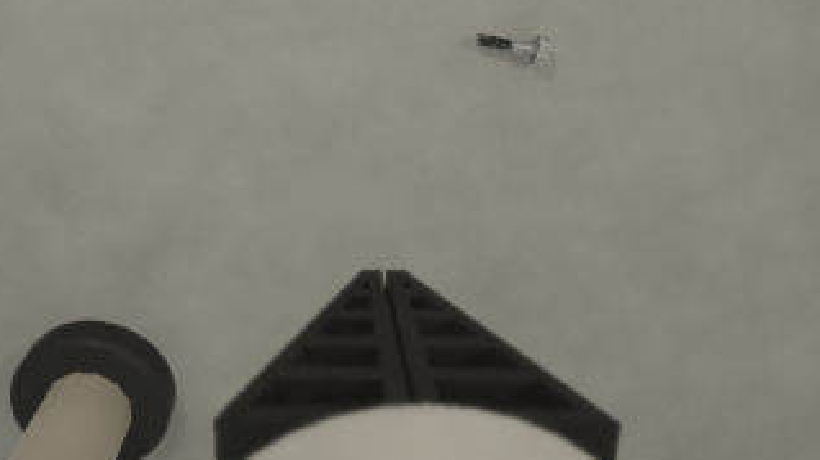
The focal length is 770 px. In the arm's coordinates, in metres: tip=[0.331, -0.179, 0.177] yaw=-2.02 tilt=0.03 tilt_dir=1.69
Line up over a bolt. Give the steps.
Bolt: pixel (520, 47)
Going straight down, the gripper lands at: (369, 47)
Offset right in the image ≈ 0.071 m
Offset up in the image ≈ 0.003 m
Image right, in the arm's axes = (cos(yaw), sin(yaw)) = (cos(-2.02), sin(-2.02)) = (-0.434, -0.901)
Image up, in the arm's axes = (-sin(yaw), cos(yaw)) = (0.901, -0.434)
Move = offset right * image right + offset up * image up = 0.071 * (-0.434, -0.901) + 0.003 * (0.901, -0.434) = (-0.028, -0.065) m
Goal = tip + move = (0.331, -0.179) + (-0.028, -0.065) = (0.303, -0.244) m
Distance to move = sqrt((-0.028)^2 + (-0.065)^2) = 0.071 m
Lined up before the move (within 0.02 m)? 0.071 >= 0.02, so no
